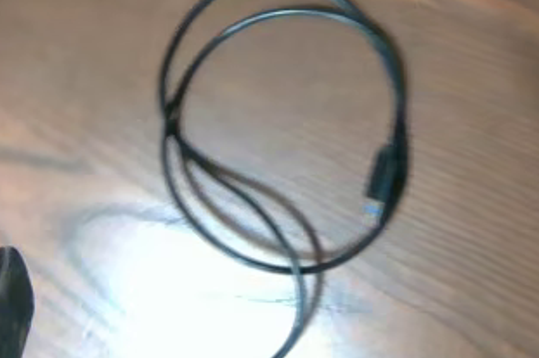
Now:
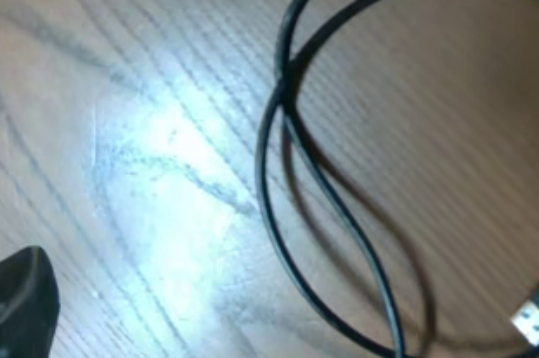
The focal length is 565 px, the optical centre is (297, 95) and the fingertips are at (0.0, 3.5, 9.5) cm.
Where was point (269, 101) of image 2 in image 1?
[161, 135]
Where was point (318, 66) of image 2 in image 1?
[187, 106]
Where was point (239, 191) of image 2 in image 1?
[165, 208]
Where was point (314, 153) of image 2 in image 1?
[206, 164]
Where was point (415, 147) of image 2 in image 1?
[263, 132]
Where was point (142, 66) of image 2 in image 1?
[81, 153]
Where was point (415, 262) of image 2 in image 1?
[290, 207]
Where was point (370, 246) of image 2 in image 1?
[259, 209]
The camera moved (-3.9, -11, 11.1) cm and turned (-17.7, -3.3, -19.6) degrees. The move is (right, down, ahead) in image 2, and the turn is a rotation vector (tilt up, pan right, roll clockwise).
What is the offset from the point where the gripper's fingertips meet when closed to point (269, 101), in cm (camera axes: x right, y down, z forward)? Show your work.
In image 1: (161, 135)
Lens distortion: small
With the camera's turn undone = (161, 135) rotated by (17.7, 3.3, 19.6) degrees = (215, -83)
Parallax in y = -83 - 101 = -184 px
Pixels from centre = -83 - 95 = -178 px
Depth = (focal length * move down - pixels from centre * move ahead) / parallax = (565 * (-11) - (-178) * 11.1) / (-184) = (-6215 - (-1975.8)) / (-184) = -4239.2 / (-184) = 23.0 cm
Right of the camera = (x - centre x) * depth / focal length = (269 - 297) * 23.0 / 565 = -1.1 cm
Down from the camera = (y - centre y) * depth / focal length = (101 - 95) * 23.0 / 565 = 0.2 cm
Offset = (right, down, depth) - fingertips = (-1.1, 0.2, 23.0) - (0.0, 3.5, 9.5) = (-1.1, -3.3, 13.5) cm
Between the fingers? no
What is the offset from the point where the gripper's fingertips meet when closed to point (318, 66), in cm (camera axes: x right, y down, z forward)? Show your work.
In image 1: (187, 106)
Lens distortion: small
With the camera's turn undone = (187, 106) rotated by (17.7, 3.3, 19.6) degrees = (249, -104)
Parallax in y = -104 - 66 = -170 px
Pixels from centre = -104 - 95 = -199 px
Depth = (focal length * move down - pixels from centre * move ahead) / parallax = (565 * (-11) - (-199) * 11.1) / (-170) = (-6215 - (-2208.9)) / (-170) = -4006.1 / (-170) = 23.6 cm
Right of the camera = (x - centre x) * depth / focal length = (318 - 297) * 23.6 / 565 = 0.9 cm
Down from the camera = (y - centre y) * depth / focal length = (66 - 95) * 23.6 / 565 = -1.2 cm
Offset = (right, down, depth) - fingertips = (0.9, -1.2, 23.6) - (0.0, 3.5, 9.5) = (0.9, -4.7, 14.1) cm
Between the fingers? no
